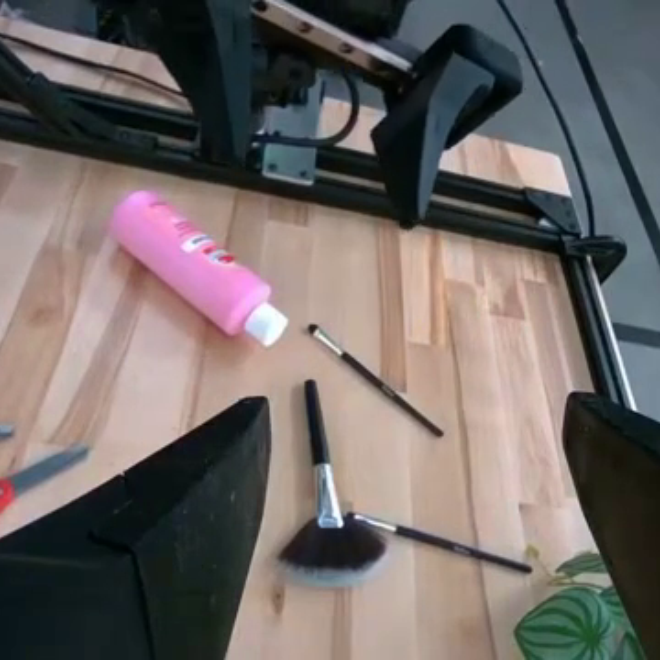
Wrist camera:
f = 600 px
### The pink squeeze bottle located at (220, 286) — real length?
0.164 m.

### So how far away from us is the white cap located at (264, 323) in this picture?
Around 0.456 m.

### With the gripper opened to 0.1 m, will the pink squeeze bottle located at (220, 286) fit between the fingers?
yes

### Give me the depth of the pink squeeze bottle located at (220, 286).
About 0.453 m from the camera.

